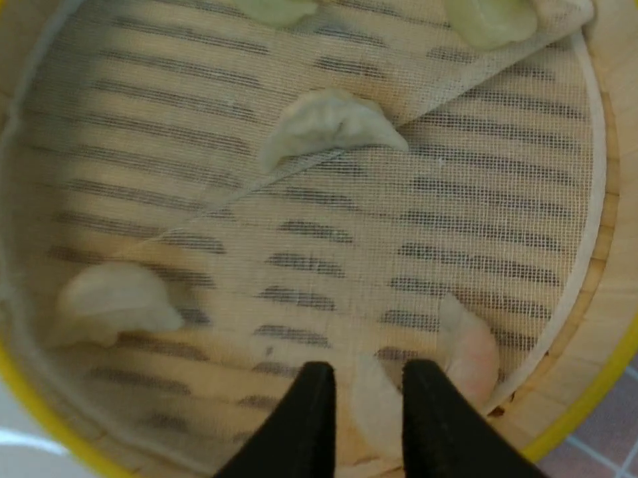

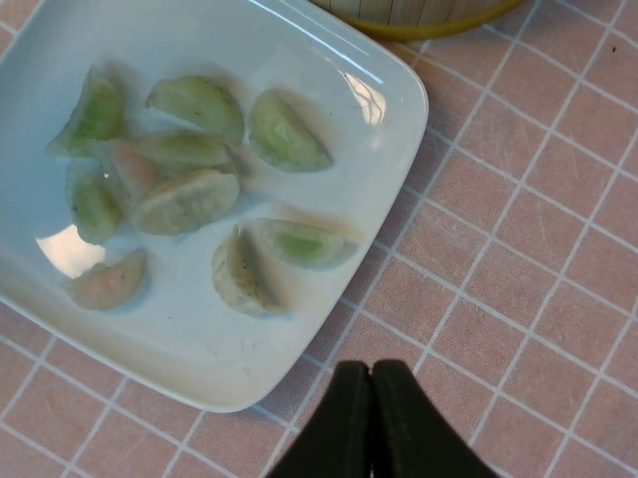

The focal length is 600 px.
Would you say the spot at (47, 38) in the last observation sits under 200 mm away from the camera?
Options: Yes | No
No
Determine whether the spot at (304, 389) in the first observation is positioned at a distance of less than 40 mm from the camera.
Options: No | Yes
No
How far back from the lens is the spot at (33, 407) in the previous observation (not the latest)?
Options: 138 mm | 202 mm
202 mm
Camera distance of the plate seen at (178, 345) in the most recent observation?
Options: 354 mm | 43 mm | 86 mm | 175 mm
354 mm
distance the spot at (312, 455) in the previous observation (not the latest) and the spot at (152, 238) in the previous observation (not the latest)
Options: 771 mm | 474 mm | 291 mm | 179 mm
179 mm
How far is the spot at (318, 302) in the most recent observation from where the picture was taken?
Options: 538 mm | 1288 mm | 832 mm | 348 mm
348 mm
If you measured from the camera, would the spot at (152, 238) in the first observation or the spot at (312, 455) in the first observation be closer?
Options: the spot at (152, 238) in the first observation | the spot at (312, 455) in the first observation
the spot at (312, 455) in the first observation
